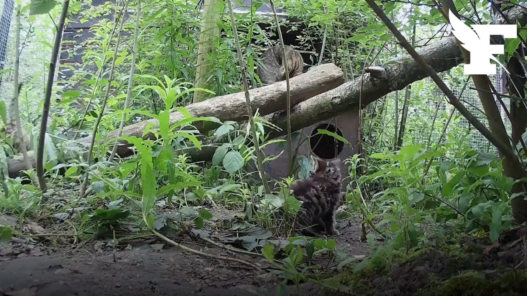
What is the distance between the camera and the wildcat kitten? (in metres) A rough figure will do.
1.6 m

